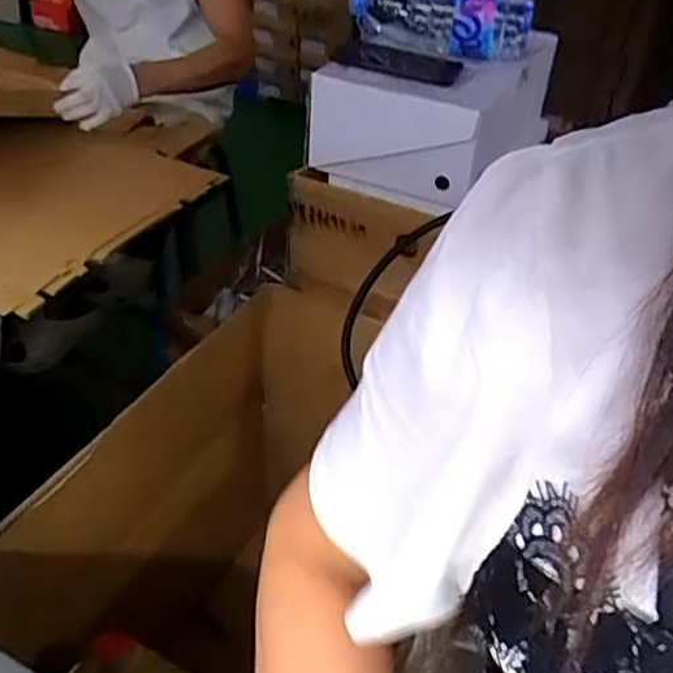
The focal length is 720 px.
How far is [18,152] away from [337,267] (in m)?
0.467

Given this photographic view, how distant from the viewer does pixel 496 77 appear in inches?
35.65

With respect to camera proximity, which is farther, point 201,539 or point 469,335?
point 201,539

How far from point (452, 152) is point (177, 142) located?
50.4 cm

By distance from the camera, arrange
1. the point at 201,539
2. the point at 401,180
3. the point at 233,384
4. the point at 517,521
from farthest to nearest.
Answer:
the point at 201,539 > the point at 233,384 > the point at 401,180 > the point at 517,521

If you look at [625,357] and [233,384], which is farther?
[233,384]

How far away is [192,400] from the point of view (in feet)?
3.372

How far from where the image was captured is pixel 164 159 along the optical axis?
1.106m

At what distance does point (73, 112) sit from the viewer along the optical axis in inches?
43.00

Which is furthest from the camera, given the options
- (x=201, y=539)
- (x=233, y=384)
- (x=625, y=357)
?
(x=201, y=539)

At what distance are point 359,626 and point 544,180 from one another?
0.188 metres

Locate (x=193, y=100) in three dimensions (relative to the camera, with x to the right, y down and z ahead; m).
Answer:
(-0.268, -0.441, 1.356)

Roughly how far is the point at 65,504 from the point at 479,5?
2.615 ft

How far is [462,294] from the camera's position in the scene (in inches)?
8.94

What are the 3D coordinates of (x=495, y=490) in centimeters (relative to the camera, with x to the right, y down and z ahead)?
(5.4, 5.2, 24.5)

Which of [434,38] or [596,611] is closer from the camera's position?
[596,611]

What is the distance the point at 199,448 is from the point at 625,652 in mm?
960

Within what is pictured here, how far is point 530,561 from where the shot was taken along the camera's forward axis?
23.6 centimetres

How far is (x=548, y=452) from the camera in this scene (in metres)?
0.226

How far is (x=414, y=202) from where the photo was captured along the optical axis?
3.024 ft

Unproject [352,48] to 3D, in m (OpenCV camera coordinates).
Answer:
(0.021, -0.390, 0.981)

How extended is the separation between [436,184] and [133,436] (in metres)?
0.493

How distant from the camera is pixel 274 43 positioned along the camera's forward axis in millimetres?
2512
